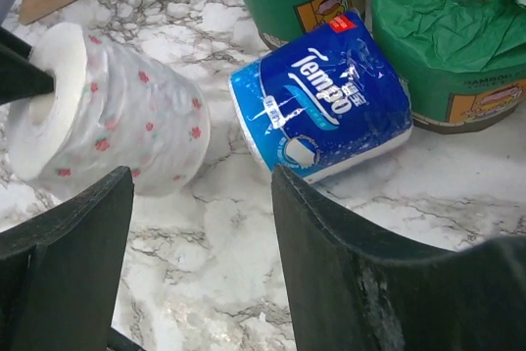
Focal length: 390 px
Input: From the camera's angle, does the specked roll head right if it's pushed at the marble?
Output: Yes.
Input: If something were placed exactly halfway between the specked roll and the marble, would it appear to the right of the specked roll?
Output: Yes.
Input: A horizontal line sweeps up the photo from the bottom edge. Which of the marble or the specked roll does it touch first?
Output: The marble.
Input: Sorting items by how far they are from the camera, farthest first, does the specked roll come after the marble?
Output: Yes.
